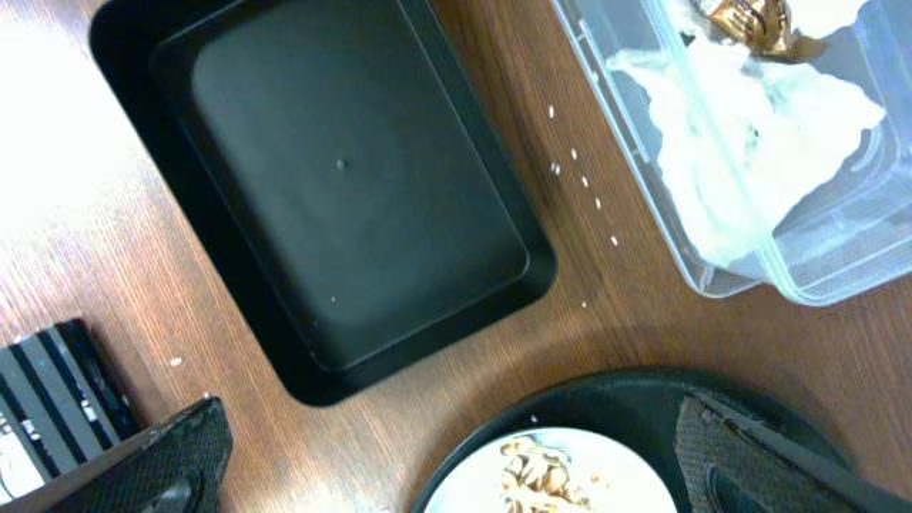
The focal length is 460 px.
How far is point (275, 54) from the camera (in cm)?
30.5
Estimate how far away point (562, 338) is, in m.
0.329
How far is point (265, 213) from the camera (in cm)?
31.3
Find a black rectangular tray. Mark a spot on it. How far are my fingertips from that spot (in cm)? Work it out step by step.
Where the fingertips would meet: pixel (452, 422), depth ≈ 9.5 cm
Black rectangular tray: pixel (299, 101), depth ≈ 30.8 cm
Forward = object depth − fingertip depth = 30.8 − 9.5 = 21.3 cm
Right of the fingertips ≈ -10.4 cm
Down from the fingertips ≈ -13.9 cm
Straight-line distance = √(forward² + right² + down²) = √(21.3² + (-10.4)² + (-13.9)²) = 27.5 cm
